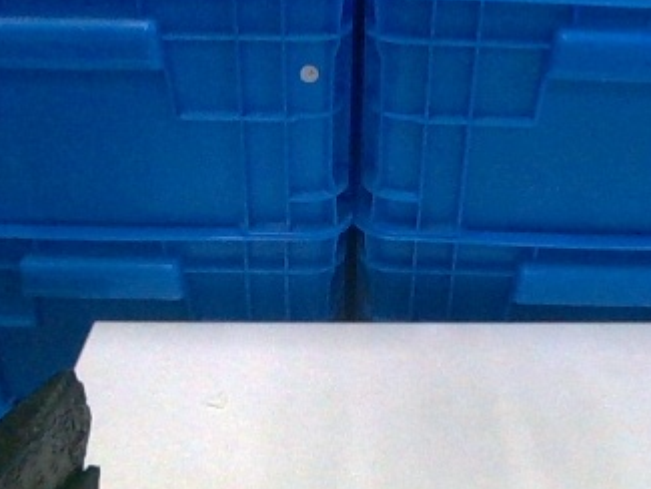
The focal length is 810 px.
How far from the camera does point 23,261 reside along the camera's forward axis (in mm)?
519

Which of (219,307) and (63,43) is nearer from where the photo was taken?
(63,43)

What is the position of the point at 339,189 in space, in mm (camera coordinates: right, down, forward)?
(9, -35, 504)

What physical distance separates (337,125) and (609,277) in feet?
0.656

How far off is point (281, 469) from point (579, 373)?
18.7cm

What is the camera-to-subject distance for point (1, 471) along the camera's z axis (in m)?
0.081

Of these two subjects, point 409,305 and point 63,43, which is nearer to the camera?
point 63,43

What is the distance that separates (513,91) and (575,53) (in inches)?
1.68

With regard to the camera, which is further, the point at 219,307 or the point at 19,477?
the point at 219,307

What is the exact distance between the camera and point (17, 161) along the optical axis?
0.492 metres

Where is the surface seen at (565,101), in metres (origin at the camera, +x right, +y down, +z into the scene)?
(0.140, -0.084, 0.463)

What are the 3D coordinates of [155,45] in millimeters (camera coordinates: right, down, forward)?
(-91, -107, 434)

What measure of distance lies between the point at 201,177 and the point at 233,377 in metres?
0.122

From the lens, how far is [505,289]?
535mm

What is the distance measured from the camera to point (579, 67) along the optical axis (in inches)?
17.23

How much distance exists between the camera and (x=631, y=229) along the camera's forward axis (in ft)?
1.676

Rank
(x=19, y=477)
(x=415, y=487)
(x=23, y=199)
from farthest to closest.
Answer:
(x=23, y=199) → (x=415, y=487) → (x=19, y=477)

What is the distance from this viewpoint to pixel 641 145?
0.477 meters

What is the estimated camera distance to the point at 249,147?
1.583 feet

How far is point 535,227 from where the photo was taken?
1.683 feet

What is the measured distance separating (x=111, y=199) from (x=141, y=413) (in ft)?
0.440

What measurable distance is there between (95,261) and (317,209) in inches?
5.71

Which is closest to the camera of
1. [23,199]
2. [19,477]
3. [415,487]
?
[19,477]
